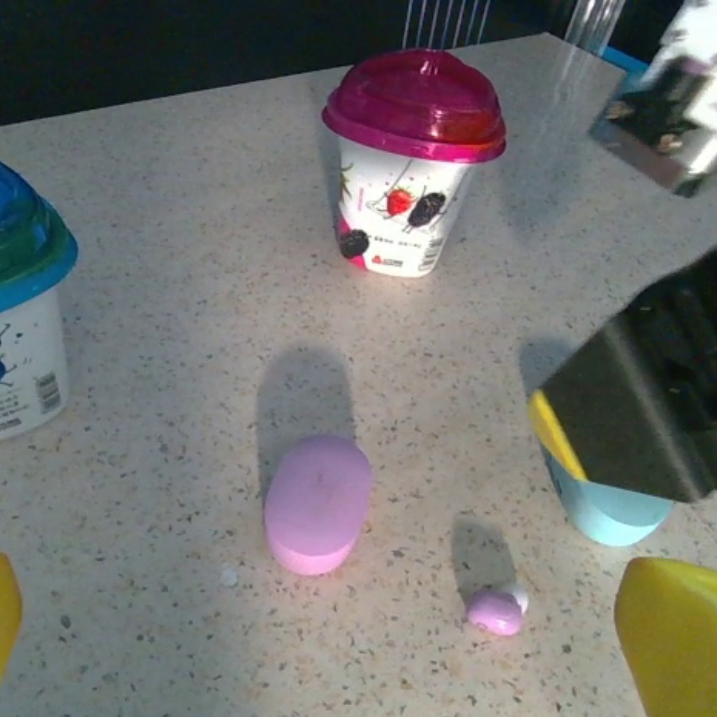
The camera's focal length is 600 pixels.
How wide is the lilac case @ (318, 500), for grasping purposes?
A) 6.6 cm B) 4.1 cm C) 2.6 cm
B)
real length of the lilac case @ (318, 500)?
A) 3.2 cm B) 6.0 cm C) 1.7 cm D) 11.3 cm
B)
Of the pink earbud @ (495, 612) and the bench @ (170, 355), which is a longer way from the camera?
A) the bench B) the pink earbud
A)
